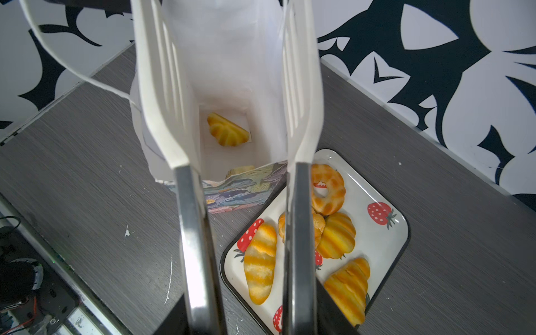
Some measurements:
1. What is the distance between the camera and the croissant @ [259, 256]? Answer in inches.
13.4 in
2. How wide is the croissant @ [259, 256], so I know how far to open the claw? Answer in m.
0.059 m
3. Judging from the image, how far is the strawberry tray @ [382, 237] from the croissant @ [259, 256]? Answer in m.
0.273 m
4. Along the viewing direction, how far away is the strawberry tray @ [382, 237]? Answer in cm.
40.4 cm
